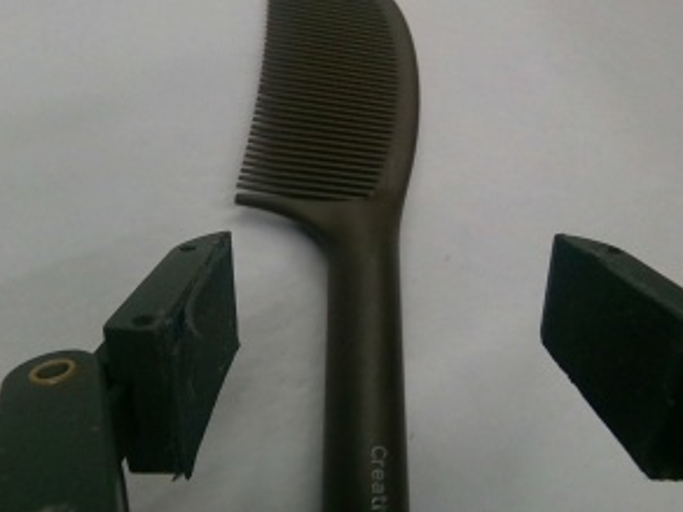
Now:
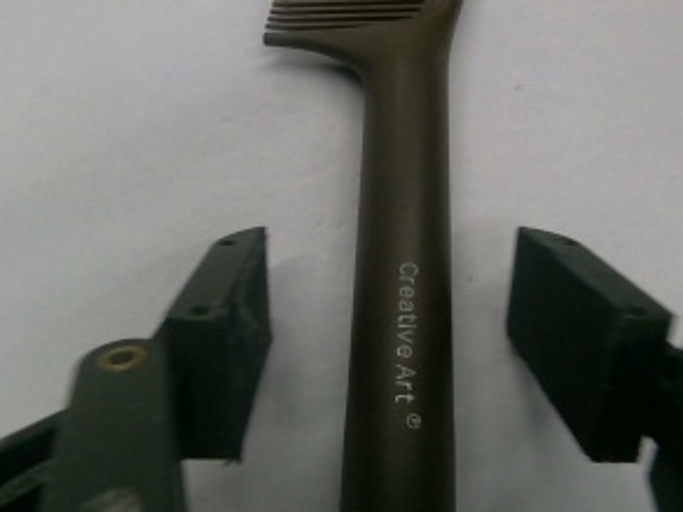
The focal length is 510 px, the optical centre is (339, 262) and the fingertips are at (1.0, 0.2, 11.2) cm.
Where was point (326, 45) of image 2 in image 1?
[292, 212]
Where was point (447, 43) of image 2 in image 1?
[399, 218]
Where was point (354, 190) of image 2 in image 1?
[317, 350]
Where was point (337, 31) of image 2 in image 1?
[305, 200]
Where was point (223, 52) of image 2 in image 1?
[191, 201]
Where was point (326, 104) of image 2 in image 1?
[290, 260]
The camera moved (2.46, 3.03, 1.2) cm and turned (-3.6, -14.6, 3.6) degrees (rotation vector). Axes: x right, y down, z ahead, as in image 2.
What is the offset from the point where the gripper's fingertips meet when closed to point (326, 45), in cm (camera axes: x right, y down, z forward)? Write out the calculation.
Same point in image 1: (292, 212)
Lens distortion: small
Without the rotation = (292, 212) rotated by (3.6, 14.6, -3.6) degrees = (419, 178)
Disparity in y = 178 − 45 = 133 px
Pixels from centre = 178 − 262 = -84 px
Depth = (focal length × move down − pixels from centre × move ahead) ÷ disparity = (510 × 3.03 − (-84) × 1.2) ÷ 133 = (1545.3 − (-100.8)) ÷ 133 = 1646.1 ÷ 133 = 12.4 cm
Right of the camera = (x − centre x) × depth ÷ focal length = (326 − 339) × 12.4 ÷ 510 = -0.3 cm
Down from the camera = (y − centre y) × depth ÷ focal length = (45 − 262) × 12.4 ÷ 510 = -5.3 cm
From the fingertips = (right, down, depth) − fingertips = (-0.3, -5.3, 12.4) − (1.0, 0.2, 11.2) = (-1.3, -5.5, 1.2) cm
Between the fingers? no
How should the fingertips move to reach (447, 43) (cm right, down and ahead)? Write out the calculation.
Same point in image 1: (399, 218)
Lens distortion: small
Without the rotation = (399, 218) rotated by (3.6, 14.6, -3.6) degrees = (535, 173)
Disparity in y = 173 − 43 = 130 px
Pixels from centre = 173 − 262 = -89 px
Depth = (focal length × move down − pixels from centre × move ahead) ÷ disparity = (510 × 3.03 − (-89) × 1.2) ÷ 130 = (1545.3 − (-106.8)) ÷ 130 = 1652.1 ÷ 130 = 12.7 cm
Right of the camera = (x − centre x) × depth ÷ focal length = (447 − 339) × 12.7 ÷ 510 = 2.7 cm
Down from the camera = (y − centre y) × depth ÷ focal length = (43 − 262) × 12.7 ÷ 510 = -5.5 cm
From the fingertips = (right, down, depth) − fingertips = (2.7, -5.5, 12.7) − (1.0, 0.2, 11.2) = (1.7, -5.7, 1.5) cm
Between the fingers? no
